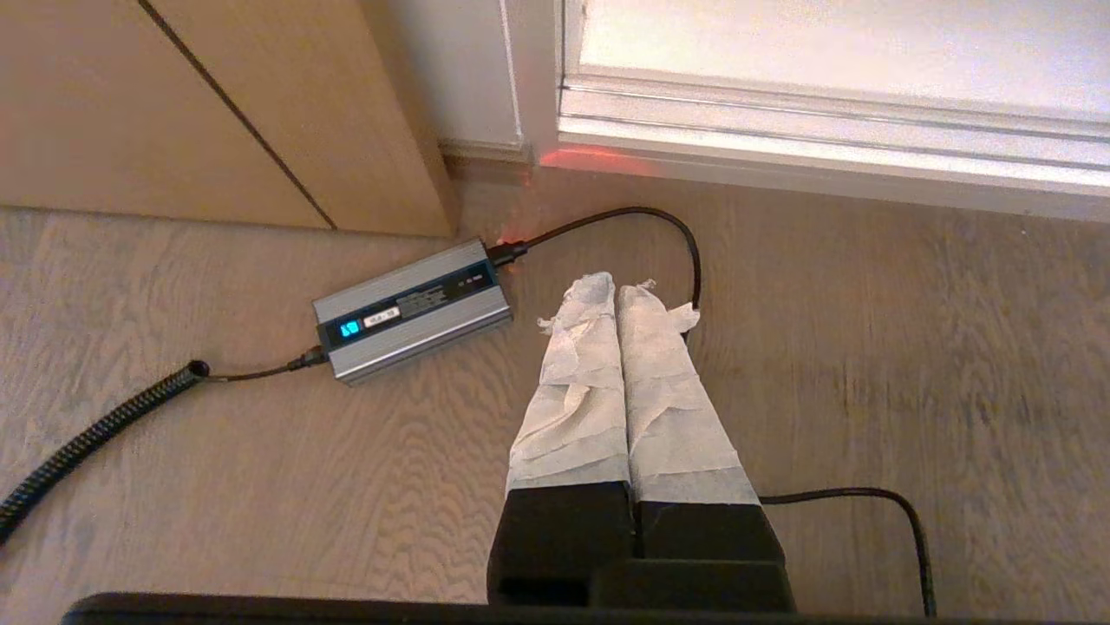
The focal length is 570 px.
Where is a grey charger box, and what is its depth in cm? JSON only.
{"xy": [421, 306], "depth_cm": 70.8}
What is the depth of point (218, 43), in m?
0.45
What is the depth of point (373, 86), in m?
0.49
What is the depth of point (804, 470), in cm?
69.9
